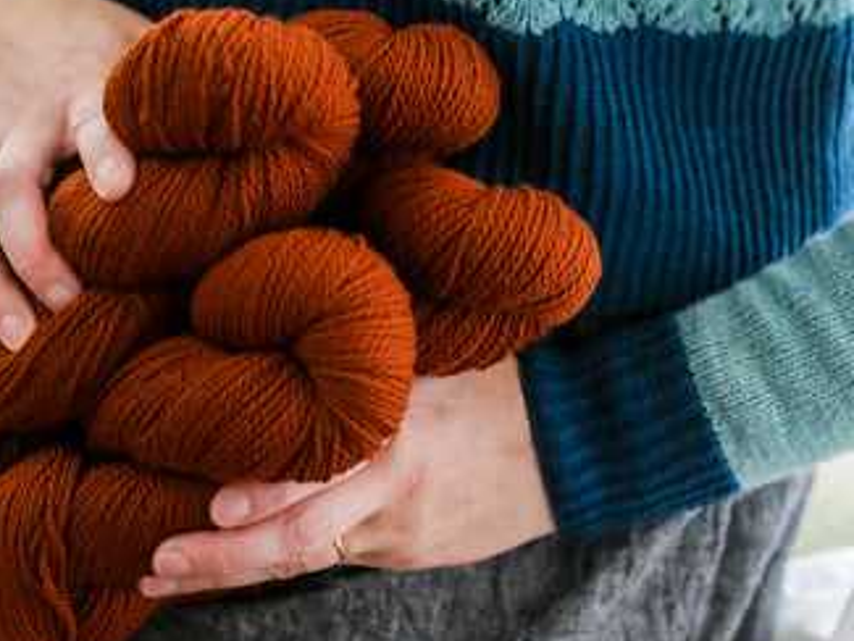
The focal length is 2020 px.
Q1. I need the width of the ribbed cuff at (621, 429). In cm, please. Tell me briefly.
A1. 7.9 centimetres

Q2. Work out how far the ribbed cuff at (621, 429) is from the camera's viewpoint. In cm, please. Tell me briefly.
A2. Roughly 83.2 centimetres from the viewpoint.

